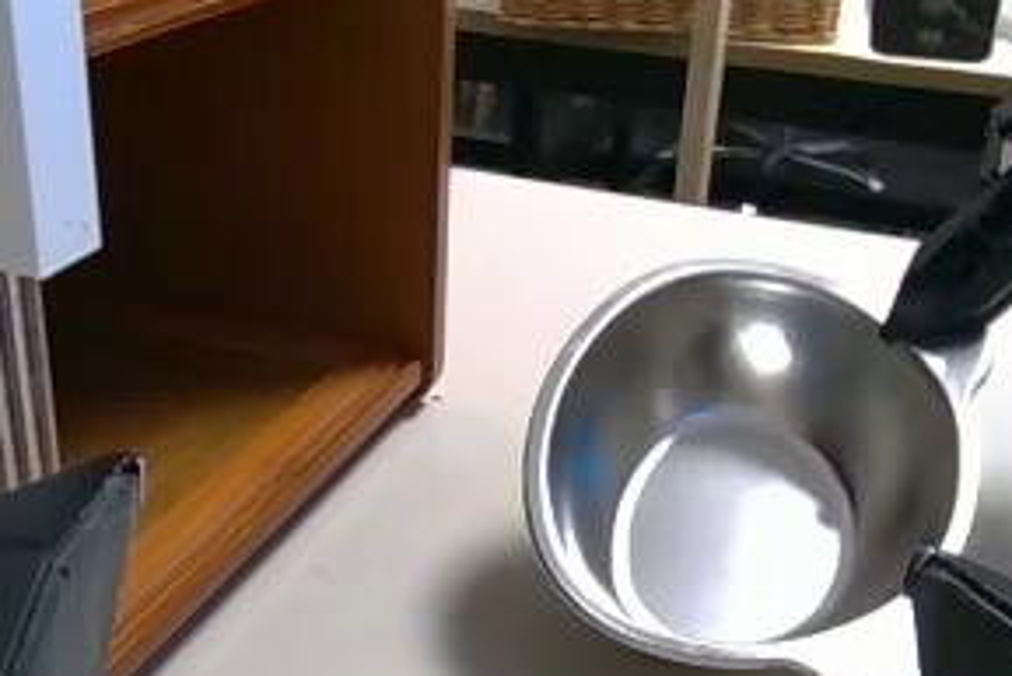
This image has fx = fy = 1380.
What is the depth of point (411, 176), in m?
0.46
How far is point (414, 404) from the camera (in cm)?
50.0
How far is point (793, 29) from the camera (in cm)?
100.9
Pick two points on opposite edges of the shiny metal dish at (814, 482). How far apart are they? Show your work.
Actual size ≈ 11.8 cm
Opposite edges: (534, 420), (968, 517)
Size in pixels = √((968 − 534)² + (517 − 420)²) = 445 px
